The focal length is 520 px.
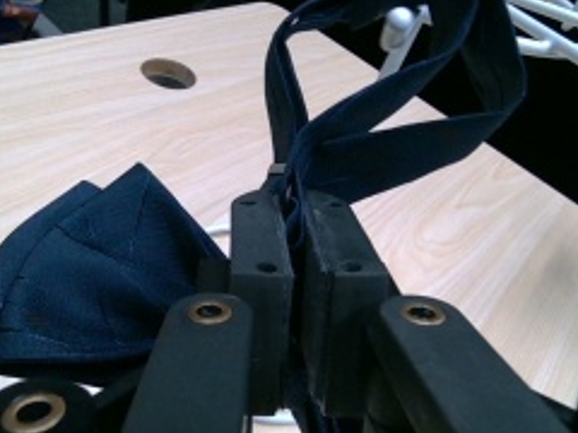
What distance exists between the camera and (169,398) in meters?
0.06

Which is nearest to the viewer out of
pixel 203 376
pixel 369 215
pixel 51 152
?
pixel 203 376

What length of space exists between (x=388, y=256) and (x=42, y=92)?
0.942 feet

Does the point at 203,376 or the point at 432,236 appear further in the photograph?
the point at 432,236

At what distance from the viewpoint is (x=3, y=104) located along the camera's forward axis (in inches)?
14.27

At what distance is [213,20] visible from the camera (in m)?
0.58

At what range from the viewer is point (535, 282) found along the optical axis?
429 mm

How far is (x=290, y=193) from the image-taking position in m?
0.12

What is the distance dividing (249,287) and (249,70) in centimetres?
46.4

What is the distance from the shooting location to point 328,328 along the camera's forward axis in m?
0.08

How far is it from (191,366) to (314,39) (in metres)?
0.61

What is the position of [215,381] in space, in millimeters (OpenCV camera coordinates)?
(-9, 20, 62)

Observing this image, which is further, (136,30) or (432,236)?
(136,30)

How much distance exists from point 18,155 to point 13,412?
0.32m

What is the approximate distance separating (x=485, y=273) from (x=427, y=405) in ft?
1.24

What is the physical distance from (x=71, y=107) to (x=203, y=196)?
0.414 ft

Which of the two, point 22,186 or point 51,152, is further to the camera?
point 51,152

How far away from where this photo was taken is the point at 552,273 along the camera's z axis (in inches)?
17.58

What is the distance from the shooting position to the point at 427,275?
15.23 inches

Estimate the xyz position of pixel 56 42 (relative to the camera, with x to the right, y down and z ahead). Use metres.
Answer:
(-0.201, -0.151, 0.443)

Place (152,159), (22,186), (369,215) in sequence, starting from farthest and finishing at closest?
1. (369,215)
2. (152,159)
3. (22,186)

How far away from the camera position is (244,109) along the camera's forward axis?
466mm

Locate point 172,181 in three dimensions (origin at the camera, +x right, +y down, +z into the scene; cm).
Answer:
(-8.3, -2.4, 36.4)
